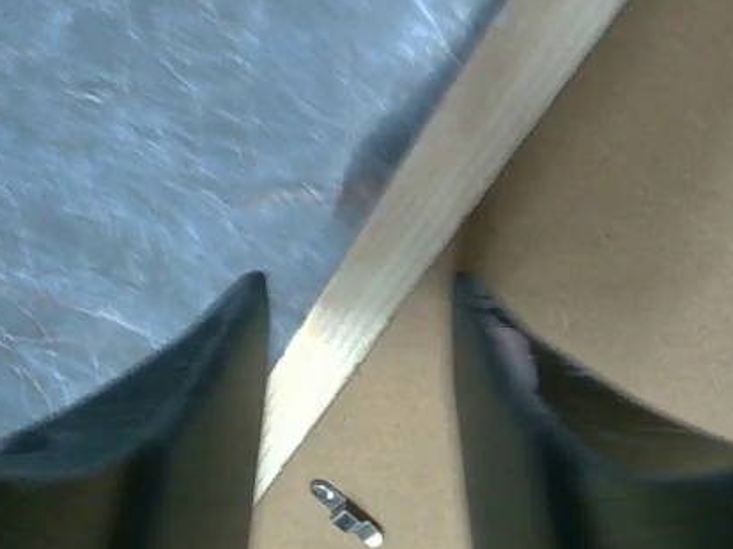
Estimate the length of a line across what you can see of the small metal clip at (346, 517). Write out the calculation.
True size: about 2.6 cm
Endpoints: (310, 485), (377, 545)
Size in pixels = sqrt((377 - 310)^2 + (545 - 485)^2) = 90 px
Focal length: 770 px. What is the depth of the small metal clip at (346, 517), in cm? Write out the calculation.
Depth = focal length * true size / size in pixels = 770 * 2.6 / 90 = 22.2 cm
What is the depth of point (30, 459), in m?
0.066
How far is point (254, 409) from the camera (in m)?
0.119
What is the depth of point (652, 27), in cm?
12.0
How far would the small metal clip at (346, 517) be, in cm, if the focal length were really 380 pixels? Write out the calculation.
Depth = focal length * true size / size in pixels = 380 * 2.6 / 90 = 11.0 cm
